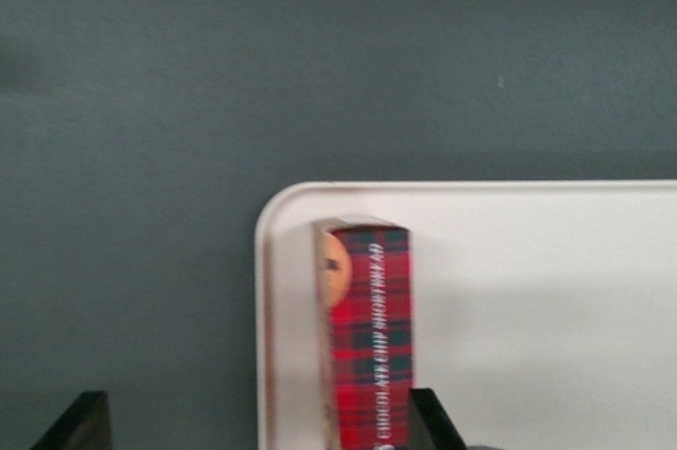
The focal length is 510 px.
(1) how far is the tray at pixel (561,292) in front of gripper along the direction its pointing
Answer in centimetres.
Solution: 14.8 cm
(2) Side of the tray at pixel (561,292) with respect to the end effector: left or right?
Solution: Right
